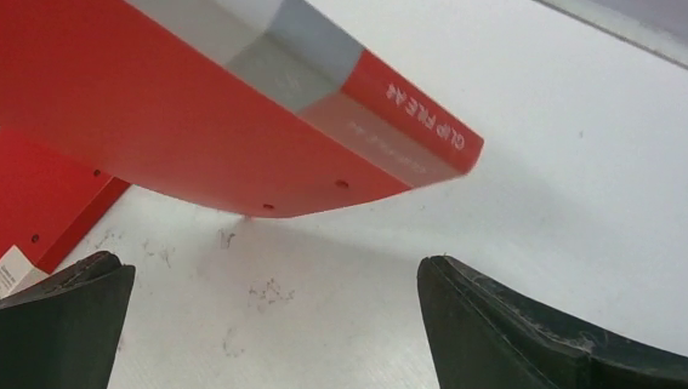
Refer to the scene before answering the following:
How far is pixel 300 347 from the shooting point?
1.268 feet

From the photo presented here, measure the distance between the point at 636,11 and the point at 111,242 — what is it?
50.4 cm

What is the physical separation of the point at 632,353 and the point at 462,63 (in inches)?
16.85

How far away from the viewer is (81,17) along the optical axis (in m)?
0.232

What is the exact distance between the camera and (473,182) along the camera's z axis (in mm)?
424

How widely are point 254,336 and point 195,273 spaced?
0.081 meters

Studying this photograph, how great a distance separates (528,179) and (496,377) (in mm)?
334

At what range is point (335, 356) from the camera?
378 mm

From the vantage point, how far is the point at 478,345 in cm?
11.1

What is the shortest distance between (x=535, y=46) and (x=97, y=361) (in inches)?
17.81

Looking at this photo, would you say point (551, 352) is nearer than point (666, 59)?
Yes

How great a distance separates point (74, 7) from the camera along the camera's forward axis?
227mm

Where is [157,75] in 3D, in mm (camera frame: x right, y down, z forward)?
(-95, -61, 259)

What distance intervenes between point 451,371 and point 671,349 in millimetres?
277

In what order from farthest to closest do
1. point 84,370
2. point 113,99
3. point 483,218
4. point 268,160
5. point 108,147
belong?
point 483,218, point 108,147, point 268,160, point 113,99, point 84,370

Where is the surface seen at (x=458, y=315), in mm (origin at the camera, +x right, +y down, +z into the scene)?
(25, 27, 122)

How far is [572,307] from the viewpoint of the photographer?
1.187ft

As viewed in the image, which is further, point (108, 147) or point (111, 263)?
point (108, 147)

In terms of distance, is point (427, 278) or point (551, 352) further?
point (427, 278)

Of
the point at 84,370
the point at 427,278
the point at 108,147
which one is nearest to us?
the point at 84,370

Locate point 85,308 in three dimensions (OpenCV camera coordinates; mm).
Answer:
(-58, 26, 112)

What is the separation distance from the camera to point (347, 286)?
403 millimetres

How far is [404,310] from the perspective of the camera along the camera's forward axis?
385mm
